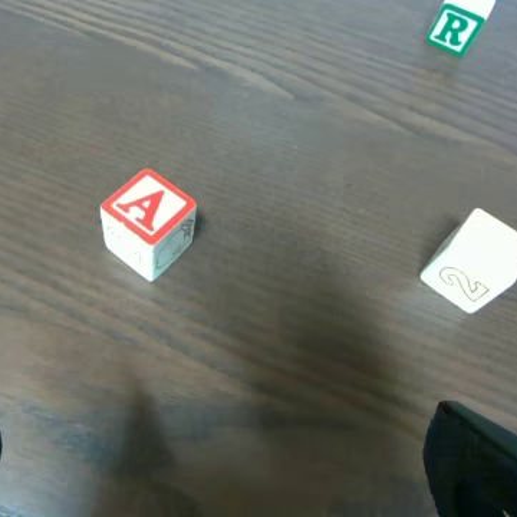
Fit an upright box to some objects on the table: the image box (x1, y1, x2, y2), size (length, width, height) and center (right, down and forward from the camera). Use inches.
1. white letter block: [101, 169, 197, 281], [1.3, 1.3, 1.2], [-1.9, -0.4, 8.0] in

